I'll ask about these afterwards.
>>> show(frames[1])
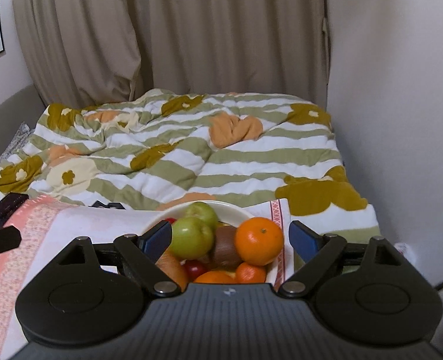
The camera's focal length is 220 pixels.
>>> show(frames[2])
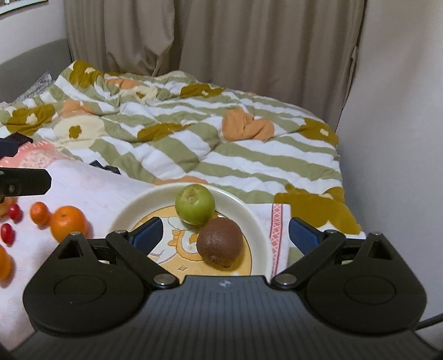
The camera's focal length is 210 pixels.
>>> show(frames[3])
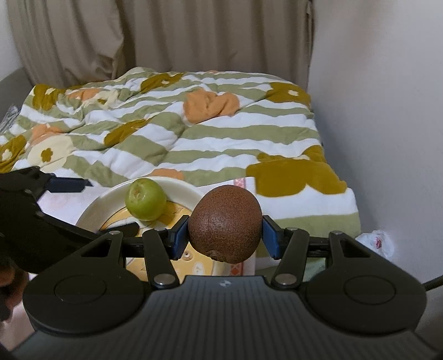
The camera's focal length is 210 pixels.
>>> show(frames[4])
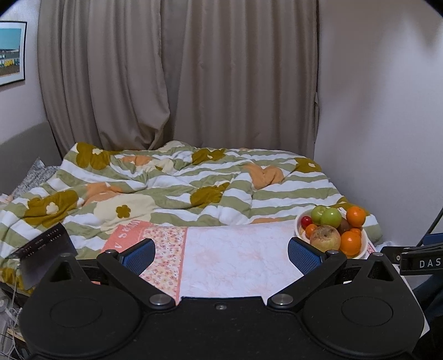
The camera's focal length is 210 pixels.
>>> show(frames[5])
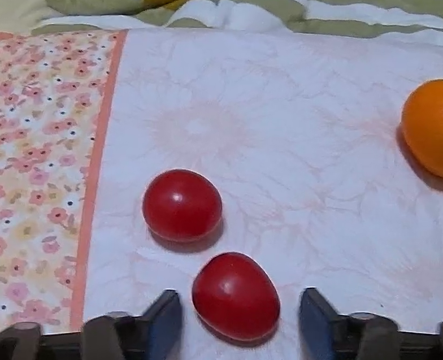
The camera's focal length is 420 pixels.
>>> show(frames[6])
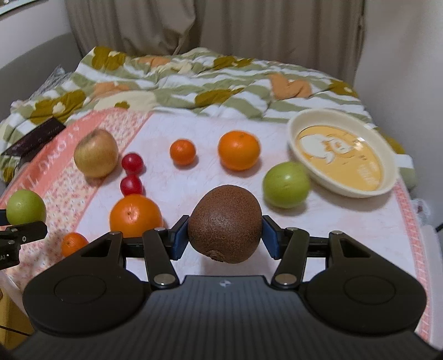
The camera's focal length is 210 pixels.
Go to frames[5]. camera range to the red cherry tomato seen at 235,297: 14.6 centimeters
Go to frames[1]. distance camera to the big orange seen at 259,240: 23.4 centimeters
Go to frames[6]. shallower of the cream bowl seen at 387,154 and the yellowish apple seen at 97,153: the yellowish apple
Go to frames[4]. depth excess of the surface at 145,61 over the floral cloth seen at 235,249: 62.5 centimeters
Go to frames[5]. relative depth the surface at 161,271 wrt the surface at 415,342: 8.0 centimeters
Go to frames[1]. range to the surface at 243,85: 126.9 centimeters
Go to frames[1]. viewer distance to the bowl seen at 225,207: 32.4 centimeters
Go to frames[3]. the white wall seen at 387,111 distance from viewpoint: 43.7 centimeters
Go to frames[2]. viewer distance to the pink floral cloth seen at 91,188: 29.7 centimeters
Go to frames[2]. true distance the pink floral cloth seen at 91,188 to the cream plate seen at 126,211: 11.3 centimeters
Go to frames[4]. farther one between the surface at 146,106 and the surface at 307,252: the surface at 146,106
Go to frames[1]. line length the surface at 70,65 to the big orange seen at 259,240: 160.4 centimeters
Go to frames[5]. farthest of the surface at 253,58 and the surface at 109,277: the surface at 253,58
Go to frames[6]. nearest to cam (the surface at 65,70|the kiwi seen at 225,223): the kiwi seen at 225,223
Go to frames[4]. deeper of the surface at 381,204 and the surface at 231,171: the surface at 231,171
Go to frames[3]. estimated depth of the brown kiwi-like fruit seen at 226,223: 11.6 centimeters
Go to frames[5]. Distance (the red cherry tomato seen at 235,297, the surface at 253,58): 16.6 centimeters
